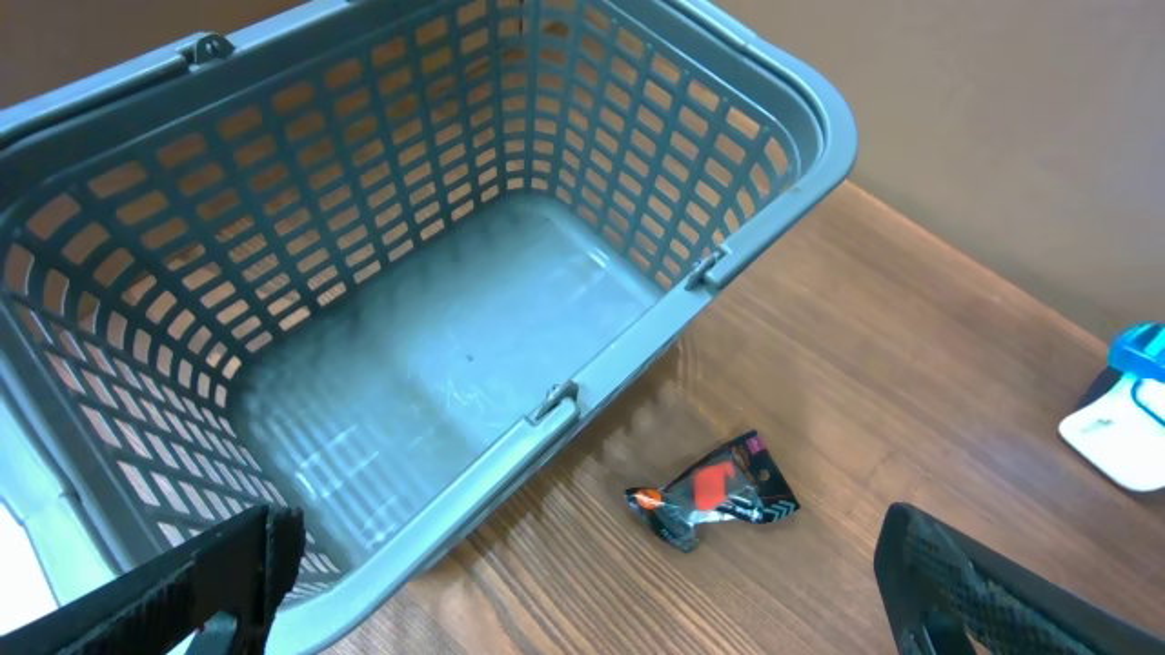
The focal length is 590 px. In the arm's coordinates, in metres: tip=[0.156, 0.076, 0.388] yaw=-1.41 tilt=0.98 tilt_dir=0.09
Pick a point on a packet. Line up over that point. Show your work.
Packet: pixel (716, 492)
Where the gripper would land: (524, 635)
Offset right in the image ~ 0.150 m
Offset up in the image ~ 0.104 m
Image right, in the arm's axes = (cos(yaw), sin(yaw)) = (cos(-1.41), sin(-1.41)) = (0.160, -0.987)
Image up, in the arm's axes = (-sin(yaw), cos(yaw)) = (0.987, 0.160)
Move = offset right * image right + offset up * image up = 0.150 * (0.160, -0.987) + 0.104 * (0.987, 0.160) = (0.127, -0.131) m
Goal = tip + move = (0.156, 0.076) + (0.127, -0.131) = (0.283, -0.055) m
Length of the move = sqrt(0.127**2 + (-0.131)**2) = 0.182 m
Lined up to begin with (within 0.02 m)? 0.182 >= 0.02, so no
